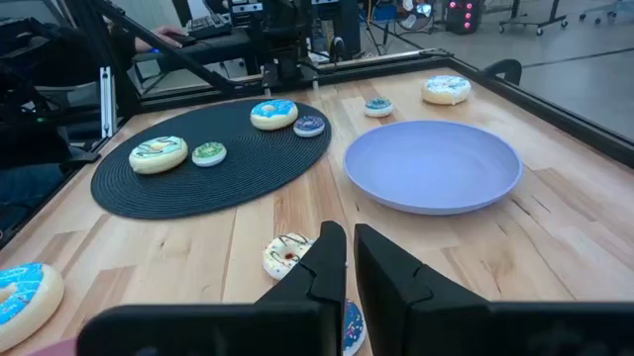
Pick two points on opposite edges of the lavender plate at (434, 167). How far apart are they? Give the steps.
Actual size ≈ 18.6 cm
Edges: (345, 167), (521, 167)
Size in the image = 521 - 345 = 176 px
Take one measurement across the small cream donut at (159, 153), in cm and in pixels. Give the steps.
Actual size ≈ 8.1 cm
Edges: (130, 164), (186, 145)
Size in the image = √((186 - 130)² + (164 - 145)²) = 59 px
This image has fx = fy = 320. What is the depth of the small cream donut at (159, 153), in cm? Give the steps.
Depth = focal length · actual size / size in the image = 320 · 8.1 / 59 = 43.9 cm
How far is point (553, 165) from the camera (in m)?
0.377
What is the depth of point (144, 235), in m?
0.355
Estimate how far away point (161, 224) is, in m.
0.368
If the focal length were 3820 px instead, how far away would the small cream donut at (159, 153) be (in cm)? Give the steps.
Depth = focal length · actual size / size in the image = 3820 · 8.1 / 59 = 524.4 cm
